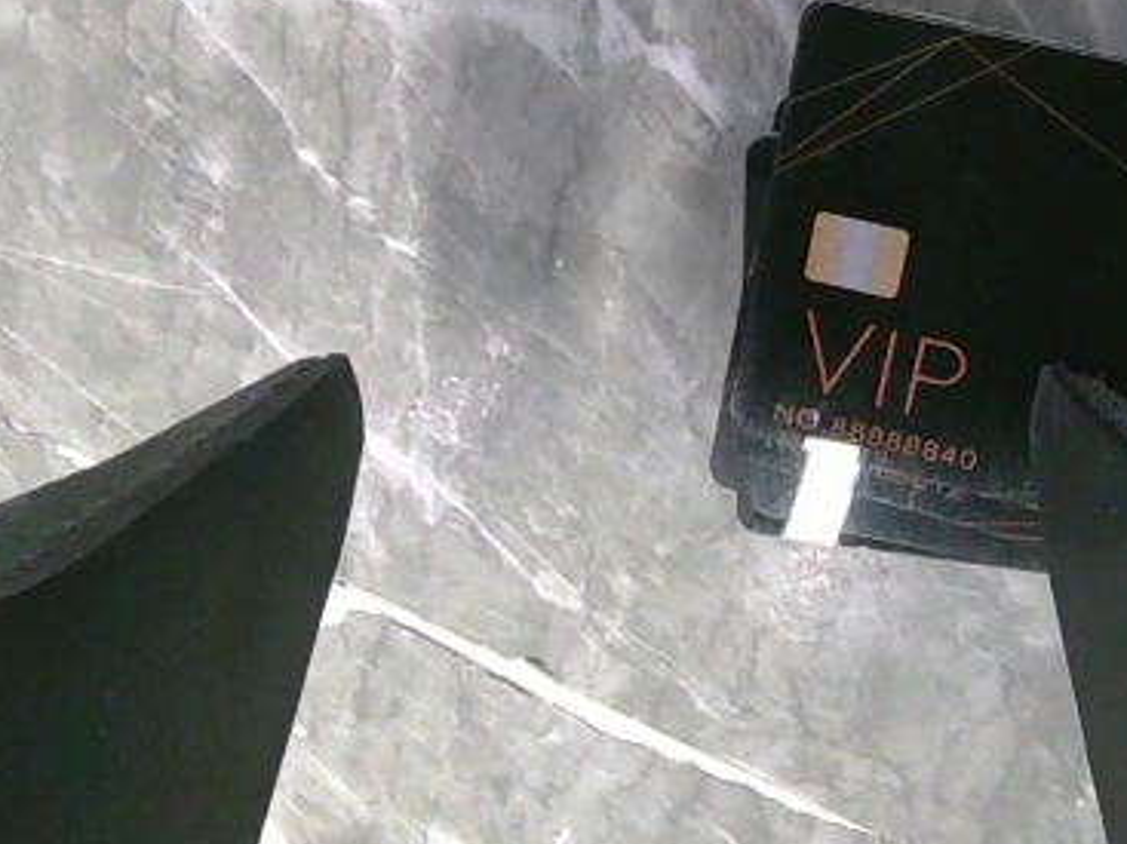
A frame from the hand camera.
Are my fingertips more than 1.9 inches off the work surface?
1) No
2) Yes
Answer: 1
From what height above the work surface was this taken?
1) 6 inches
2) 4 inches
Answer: 1
